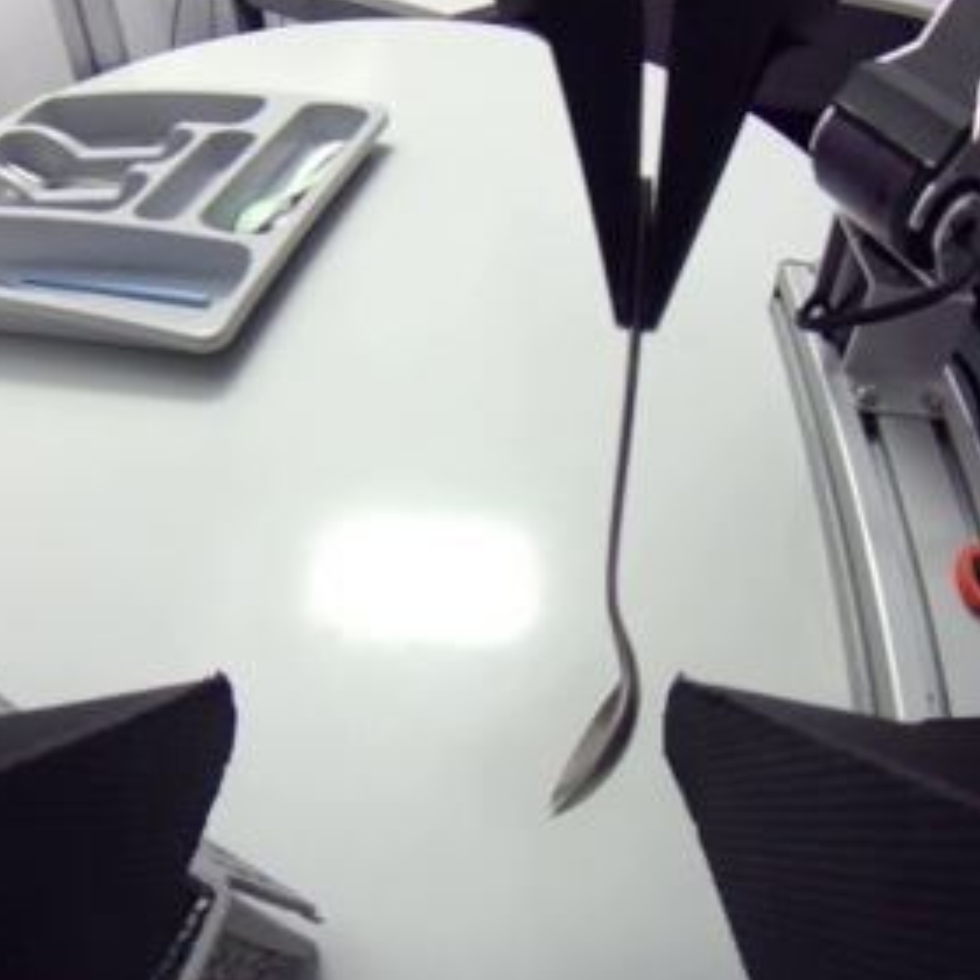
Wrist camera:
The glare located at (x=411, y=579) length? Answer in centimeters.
Approximately 10.1 centimeters.
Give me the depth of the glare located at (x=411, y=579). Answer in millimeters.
Approximately 342 millimeters.
